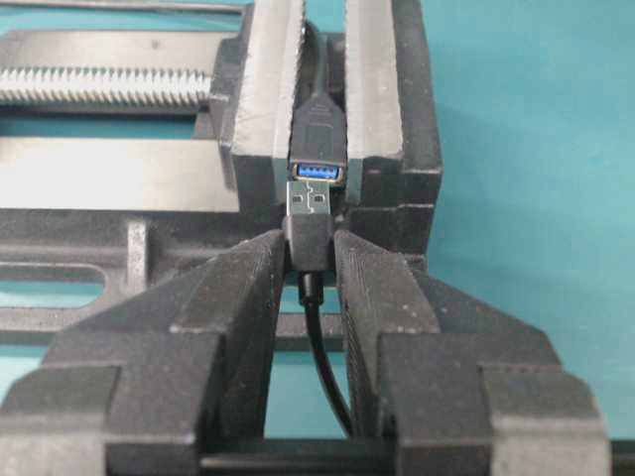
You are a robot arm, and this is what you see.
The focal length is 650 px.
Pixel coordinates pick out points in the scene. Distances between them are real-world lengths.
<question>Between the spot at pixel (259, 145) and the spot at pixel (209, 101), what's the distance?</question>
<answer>4.1 centimetres.</answer>
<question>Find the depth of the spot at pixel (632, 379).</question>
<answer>21.6 centimetres.</answer>
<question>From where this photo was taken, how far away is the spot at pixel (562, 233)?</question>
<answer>26.3 centimetres.</answer>
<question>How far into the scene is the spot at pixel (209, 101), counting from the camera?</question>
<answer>23.4 centimetres.</answer>
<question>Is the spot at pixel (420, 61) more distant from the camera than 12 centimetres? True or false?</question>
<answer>True.</answer>
